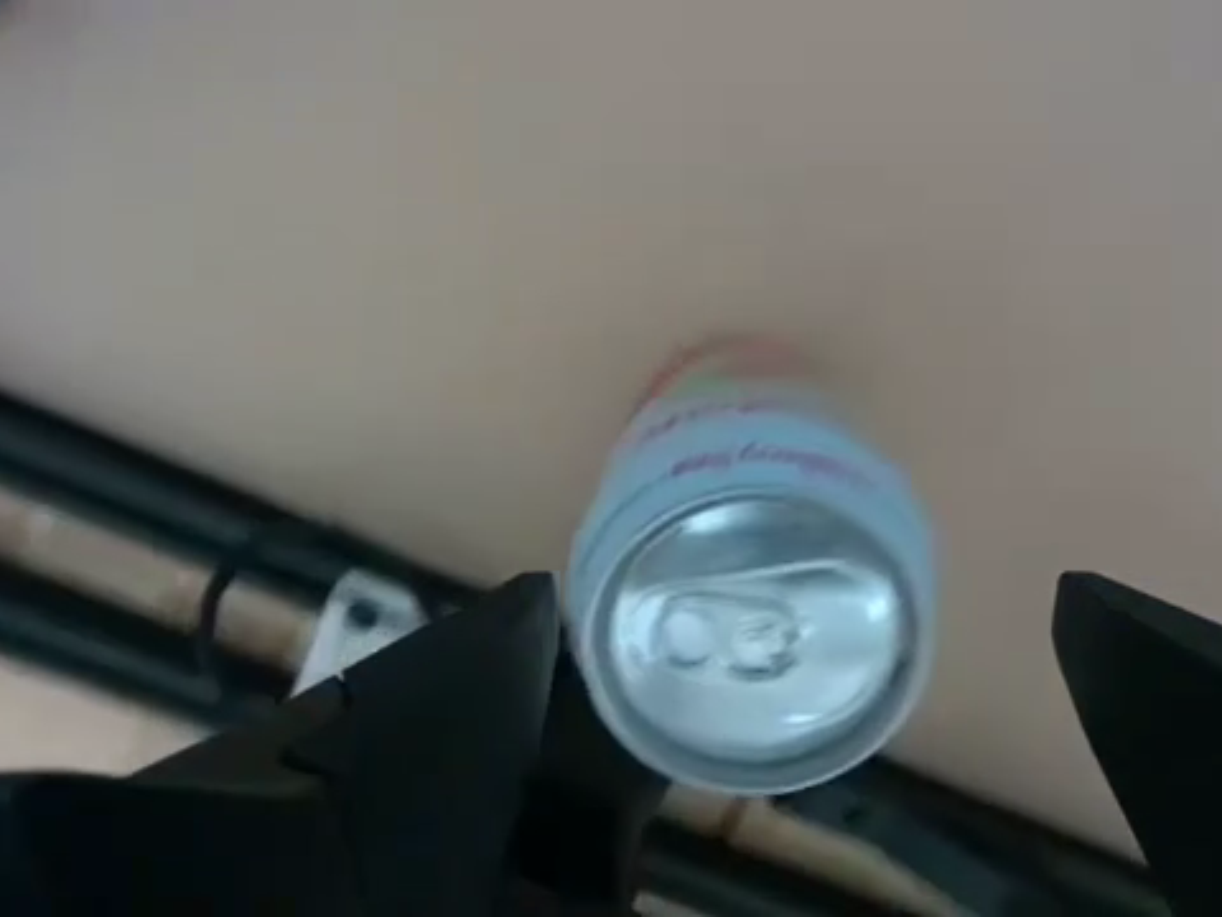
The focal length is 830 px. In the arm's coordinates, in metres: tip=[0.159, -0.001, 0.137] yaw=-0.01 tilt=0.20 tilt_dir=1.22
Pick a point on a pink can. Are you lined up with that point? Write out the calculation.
Pink can: pixel (744, 604)
Spot straight below the gripper: (779, 550)
Gap right in the picture ≈ -0.006 m
Gap up in the picture ≈ -0.009 m
Picture right, in the arm's axes = (cos(yaw), sin(yaw)) = (cos(-0.01), sin(-0.01)) = (1.000, -0.010)
Picture up, in the arm's axes = (-sin(yaw), cos(yaw)) = (0.010, 1.000)
Move = gap right × picture right + gap up × picture up = -0.006 × (1.000, -0.010) + (-0.009) × (0.010, 1.000) = (-0.006, -0.009) m
New position = tip + move = (0.159, -0.001) + (-0.006, -0.009) = (0.153, -0.010) m
Distance to move = √((-0.006)² + (-0.009)²) = 0.011 m
Lined up (within 0.02 m)? 0.011 < 0.02, so yes
